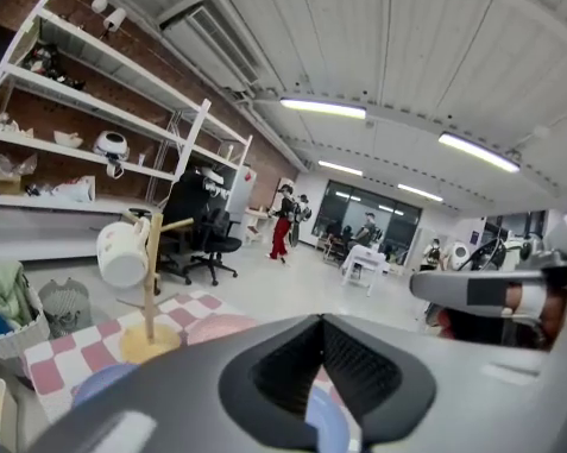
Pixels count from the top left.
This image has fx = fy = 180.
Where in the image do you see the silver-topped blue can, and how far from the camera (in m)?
no silver-topped blue can in this image
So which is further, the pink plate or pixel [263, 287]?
pixel [263, 287]
